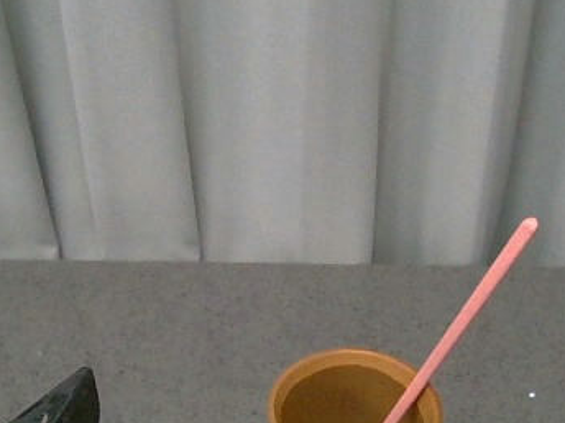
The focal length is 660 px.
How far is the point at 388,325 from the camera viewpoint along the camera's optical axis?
0.561 metres

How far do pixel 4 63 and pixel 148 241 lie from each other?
0.205 meters

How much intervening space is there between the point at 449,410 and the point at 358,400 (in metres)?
0.158

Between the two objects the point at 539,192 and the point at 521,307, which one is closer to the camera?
the point at 521,307

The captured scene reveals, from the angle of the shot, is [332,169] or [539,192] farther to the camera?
[539,192]

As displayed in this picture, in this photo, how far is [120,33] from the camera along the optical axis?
53.9 centimetres

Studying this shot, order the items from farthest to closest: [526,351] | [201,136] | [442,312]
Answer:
[201,136] → [442,312] → [526,351]

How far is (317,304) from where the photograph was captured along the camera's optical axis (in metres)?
0.587

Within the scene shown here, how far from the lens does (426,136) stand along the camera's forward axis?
2.015 feet

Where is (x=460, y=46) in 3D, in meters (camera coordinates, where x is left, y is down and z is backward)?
(-0.153, -0.141, -0.561)

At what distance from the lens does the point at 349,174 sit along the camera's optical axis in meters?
0.606

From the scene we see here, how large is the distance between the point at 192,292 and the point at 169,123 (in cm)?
15.5

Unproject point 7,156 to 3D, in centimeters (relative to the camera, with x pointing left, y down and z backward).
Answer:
(25.0, -5.0, -60.3)

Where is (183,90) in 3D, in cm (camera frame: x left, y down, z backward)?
(8.9, -10.8, -59.4)

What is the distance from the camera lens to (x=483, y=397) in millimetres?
483

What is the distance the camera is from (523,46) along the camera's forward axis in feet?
1.846

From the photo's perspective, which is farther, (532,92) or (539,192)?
(539,192)

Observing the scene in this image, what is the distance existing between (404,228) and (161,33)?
303 millimetres

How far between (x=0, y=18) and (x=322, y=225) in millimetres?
333

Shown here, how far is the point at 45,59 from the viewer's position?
58.3 centimetres

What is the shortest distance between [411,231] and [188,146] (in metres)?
0.239

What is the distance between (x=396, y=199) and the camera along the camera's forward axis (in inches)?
25.82

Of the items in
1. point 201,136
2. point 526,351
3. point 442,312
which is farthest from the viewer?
point 201,136
